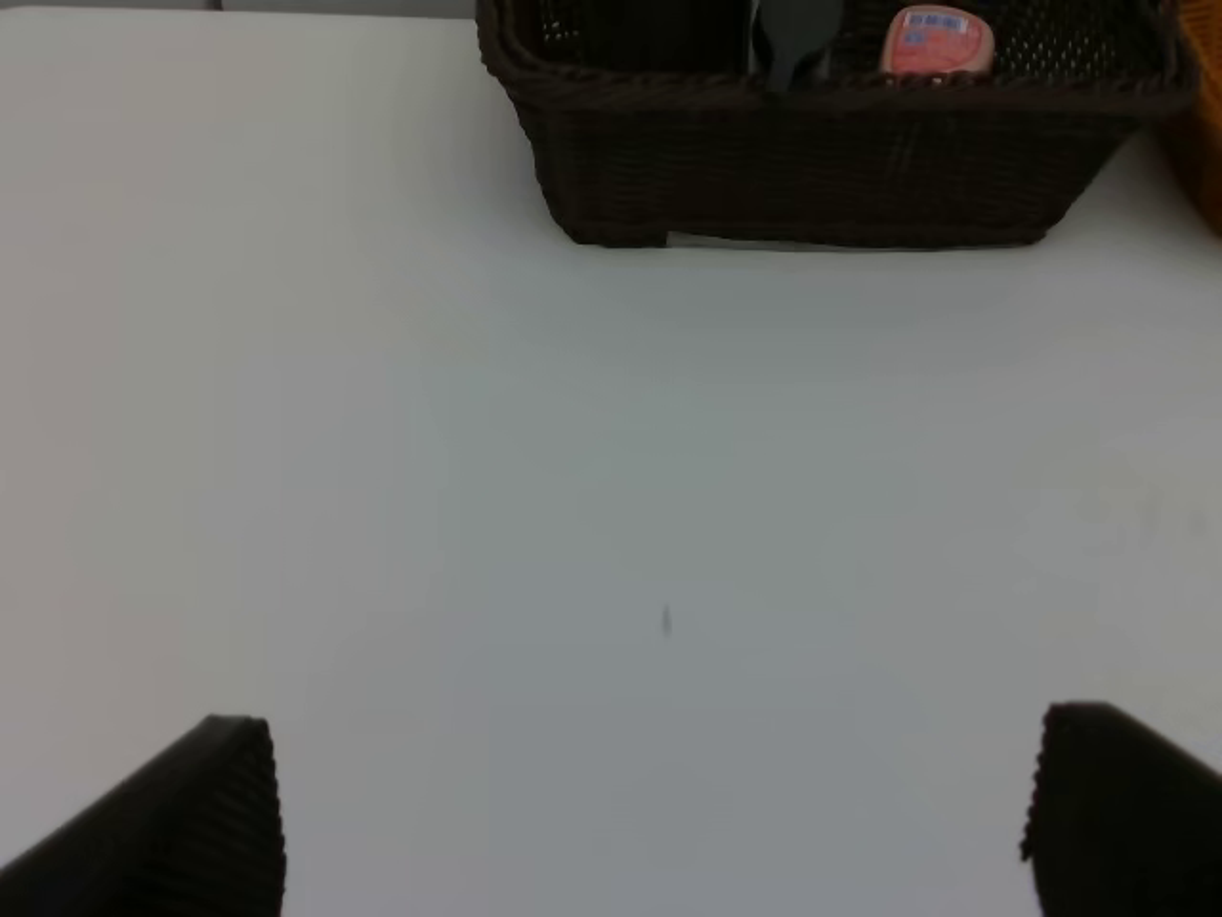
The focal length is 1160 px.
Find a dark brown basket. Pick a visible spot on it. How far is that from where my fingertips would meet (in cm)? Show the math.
Where the fingertips would meet: pixel (651, 746), depth ≈ 12.4 cm
Dark brown basket: pixel (863, 157), depth ≈ 46.6 cm
Forward = object depth - fingertip depth = 46.6 - 12.4 = 34.2 cm
Right of the fingertips ≈ 9.4 cm
Down from the fingertips ≈ -15.3 cm
Total distance = √(forward² + right² + down²) = √(34.2² + 9.4² + (-15.3)²) = 38.6 cm
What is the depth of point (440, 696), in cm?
37.9
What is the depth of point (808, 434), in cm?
45.7
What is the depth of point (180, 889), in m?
0.098
